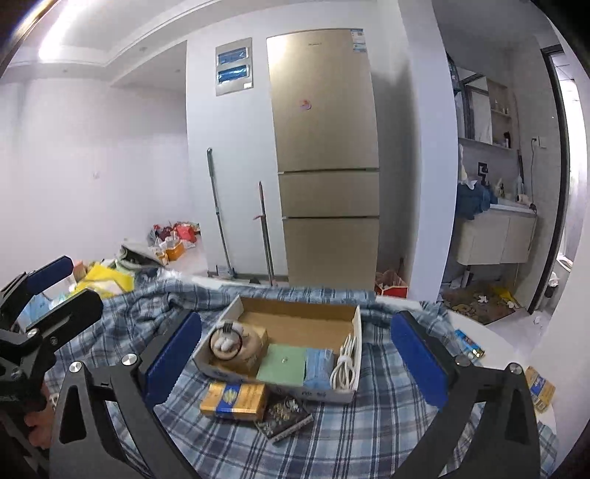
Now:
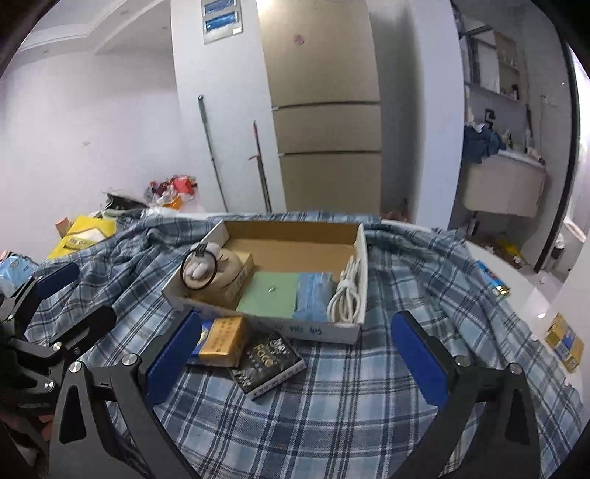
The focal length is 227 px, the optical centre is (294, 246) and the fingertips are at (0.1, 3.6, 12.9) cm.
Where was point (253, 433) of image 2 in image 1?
[274, 467]
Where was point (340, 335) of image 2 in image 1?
[340, 397]
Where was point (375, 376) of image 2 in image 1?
[365, 426]
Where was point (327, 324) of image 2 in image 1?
[330, 390]
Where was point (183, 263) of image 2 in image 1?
[211, 336]
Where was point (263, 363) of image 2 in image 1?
[281, 418]
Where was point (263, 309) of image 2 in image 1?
[278, 377]
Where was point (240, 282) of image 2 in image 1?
[258, 353]
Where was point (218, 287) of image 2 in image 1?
[242, 359]
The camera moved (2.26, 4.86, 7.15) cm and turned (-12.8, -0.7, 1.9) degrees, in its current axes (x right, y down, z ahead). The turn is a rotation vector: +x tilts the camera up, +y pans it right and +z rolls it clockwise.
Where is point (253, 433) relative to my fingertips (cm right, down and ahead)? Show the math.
In image 1: (274, 467)
Lens distortion: too large to triangulate
Depth by eye ≈ 14.4 cm
Right of the camera ≈ -3.5 cm
Down from the camera ≈ 16.3 cm
Offset = (right, down, depth) - fingertips = (-3.5, 16.3, 14.4) - (0.1, 3.6, 12.9) = (-3.6, 12.7, 1.5) cm
Is that point where the fingertips would close? no
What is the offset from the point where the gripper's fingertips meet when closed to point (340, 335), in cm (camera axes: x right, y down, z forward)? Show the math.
In image 1: (340, 397)
Lens distortion: too large to triangulate
Depth by eye ≈ 20.6 cm
Right of the camera ≈ 4.6 cm
Down from the camera ≈ 8.7 cm
Offset = (right, down, depth) - fingertips = (4.6, 8.7, 20.6) - (0.1, 3.6, 12.9) = (4.5, 5.1, 7.7) cm
Is that point where the fingertips would close? no
